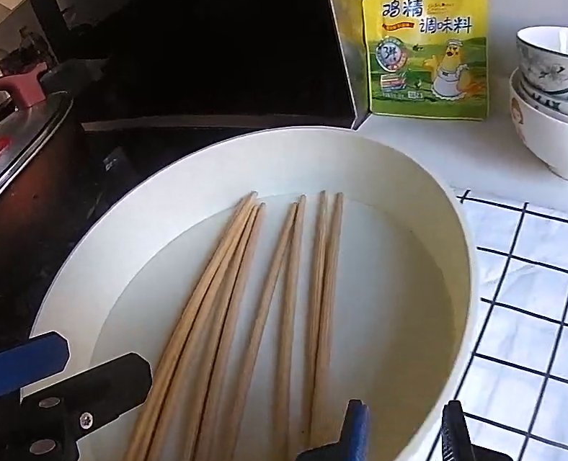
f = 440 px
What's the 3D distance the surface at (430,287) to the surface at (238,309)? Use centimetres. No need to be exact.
Best guess: 13 centimetres.

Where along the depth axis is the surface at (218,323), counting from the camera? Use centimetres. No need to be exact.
Roughly 28 centimetres from the viewpoint.

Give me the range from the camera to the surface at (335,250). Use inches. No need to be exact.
Looks like 12 inches.

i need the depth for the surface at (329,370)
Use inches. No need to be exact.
Approximately 9 inches.

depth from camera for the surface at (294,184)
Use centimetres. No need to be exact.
The surface at (294,184) sits about 35 centimetres away.

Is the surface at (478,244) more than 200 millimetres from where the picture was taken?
yes

